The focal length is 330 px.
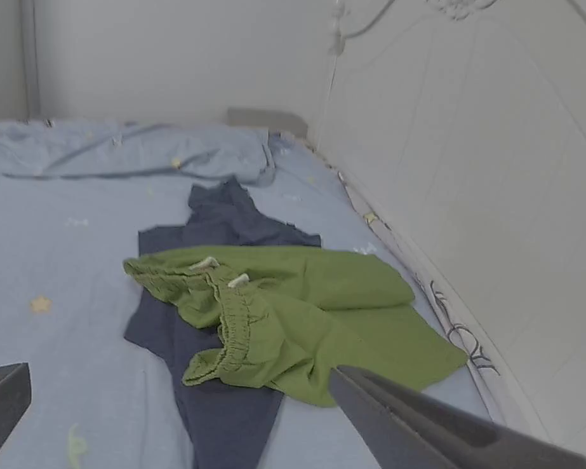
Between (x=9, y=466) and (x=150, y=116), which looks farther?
(x=150, y=116)

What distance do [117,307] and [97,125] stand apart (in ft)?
2.54

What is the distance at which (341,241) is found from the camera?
75.1 cm

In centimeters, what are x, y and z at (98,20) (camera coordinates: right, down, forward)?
(-92.5, -112.1, 128.4)

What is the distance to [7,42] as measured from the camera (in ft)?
3.45

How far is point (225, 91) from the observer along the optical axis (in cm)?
166.9

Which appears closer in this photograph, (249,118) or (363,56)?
(363,56)

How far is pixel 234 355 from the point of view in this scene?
1.111 ft

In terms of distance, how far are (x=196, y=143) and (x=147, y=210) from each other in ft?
1.04

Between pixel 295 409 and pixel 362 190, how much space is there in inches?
27.77

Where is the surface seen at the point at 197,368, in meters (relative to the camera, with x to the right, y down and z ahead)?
(-0.101, 0.155, 0.354)

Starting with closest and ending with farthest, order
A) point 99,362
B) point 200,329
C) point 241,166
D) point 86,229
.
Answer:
point 99,362
point 200,329
point 86,229
point 241,166

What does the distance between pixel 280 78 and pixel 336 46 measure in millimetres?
633

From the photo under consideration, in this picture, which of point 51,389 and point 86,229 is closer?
point 51,389

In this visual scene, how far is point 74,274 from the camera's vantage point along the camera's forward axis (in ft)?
1.47

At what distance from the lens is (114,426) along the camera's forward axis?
0.944 feet

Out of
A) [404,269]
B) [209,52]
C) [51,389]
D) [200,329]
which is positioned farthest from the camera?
[209,52]

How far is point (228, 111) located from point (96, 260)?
1.40 m

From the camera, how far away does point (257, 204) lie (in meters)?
0.80

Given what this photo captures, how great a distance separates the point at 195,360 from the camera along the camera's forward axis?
0.37m

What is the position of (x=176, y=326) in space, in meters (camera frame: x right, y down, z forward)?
(-0.150, 0.126, 0.419)

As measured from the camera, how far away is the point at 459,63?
600 millimetres

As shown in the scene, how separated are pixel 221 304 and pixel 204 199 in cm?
41.4
